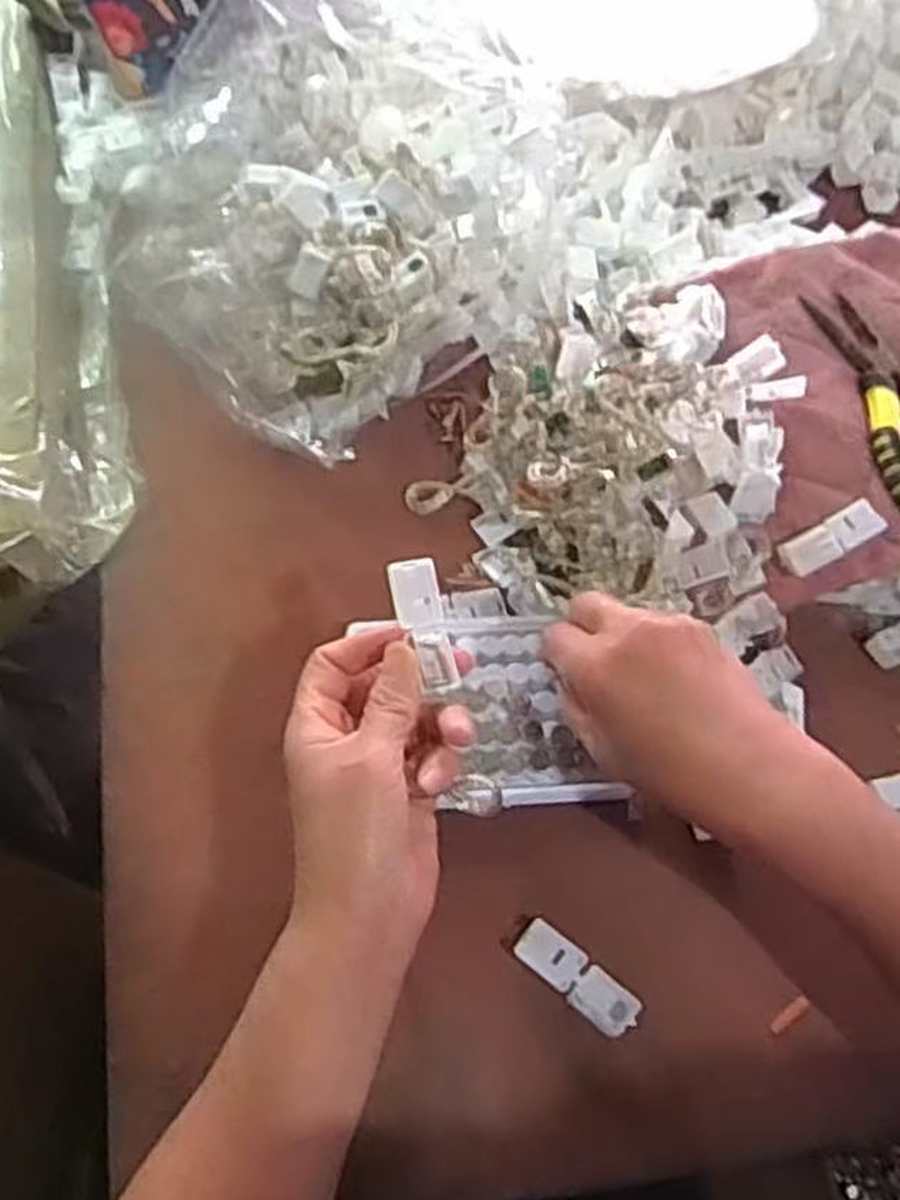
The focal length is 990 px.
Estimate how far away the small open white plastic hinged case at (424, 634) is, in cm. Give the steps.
Opposite edges: (407, 560), (441, 696)
True size ≈ 5.8 cm
Size in pixels = √((441 − 407)² + (696 − 560)²) = 140 px
Distance from the camera = focal length × true size ÷ size in pixels = 990 × 5.8 ÷ 140 = 41.0 cm
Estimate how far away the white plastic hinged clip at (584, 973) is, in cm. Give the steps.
Opposite edges: (518, 928), (634, 1028)
True size ≈ 6.6 cm
Size in pixels = √((634 − 518)² + (1028 − 928)²) = 153 px
Distance from the camera = focal length × true size ÷ size in pixels = 990 × 6.6 ÷ 153 = 42.7 cm
